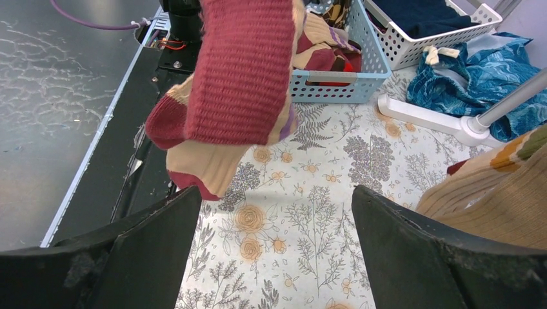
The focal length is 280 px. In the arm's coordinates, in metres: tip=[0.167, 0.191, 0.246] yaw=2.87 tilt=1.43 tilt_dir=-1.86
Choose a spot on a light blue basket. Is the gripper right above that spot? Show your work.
Light blue basket: at (342, 84)
Where the gripper would land: (247, 271)
Offset right in the picture: about 0.140 m
Offset up in the picture: about 0.291 m
Picture right, in the arm's axes = (cos(yaw), sin(yaw)) = (cos(2.87), sin(2.87)) = (-0.963, 0.268)
Picture up, in the arm's axes = (-sin(yaw), cos(yaw)) = (-0.268, -0.963)
Move = offset right * picture right + offset up * picture up = 0.140 * (-0.963, 0.268) + 0.291 * (-0.268, -0.963) = (-0.213, -0.243) m
Goal = tip + move = (0.167, 0.191) + (-0.213, -0.243) = (-0.046, -0.052) m
Distance to move = sqrt((-0.213)^2 + (-0.243)^2) = 0.323 m
Lined up (within 0.02 m)? 0.323 >= 0.02, so no
